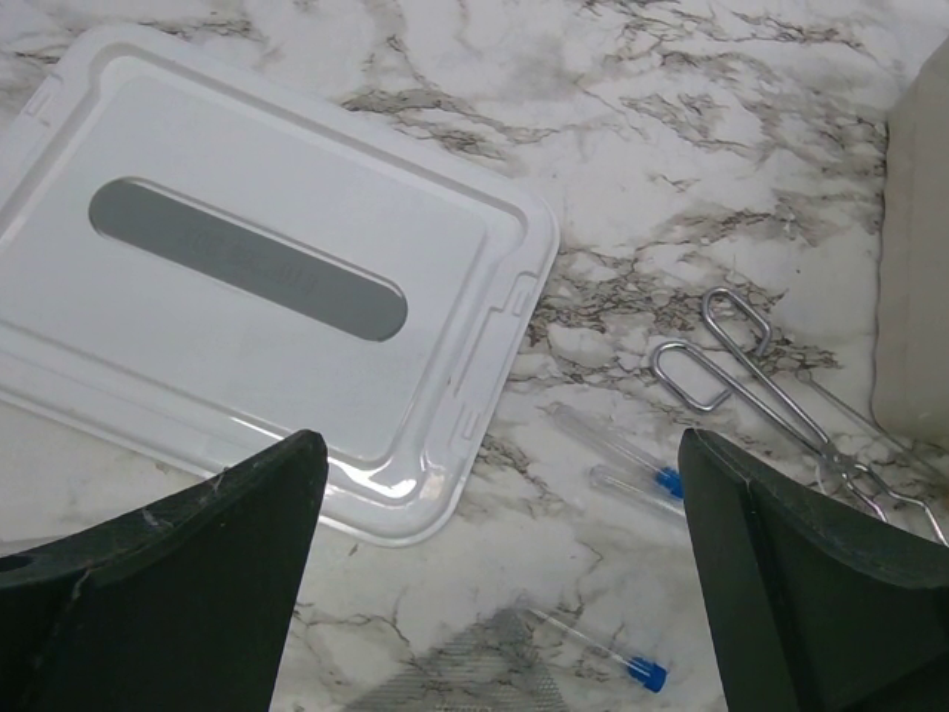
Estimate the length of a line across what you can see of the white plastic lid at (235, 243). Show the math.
Real span ≈ 21.2 cm
Opposite edges: (151, 458), (295, 93)
Apparent span = sqrt((295 - 151)^2 + (458 - 93)^2) = 392 px
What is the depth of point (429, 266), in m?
0.351
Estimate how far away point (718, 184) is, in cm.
41.4
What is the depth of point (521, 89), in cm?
40.7
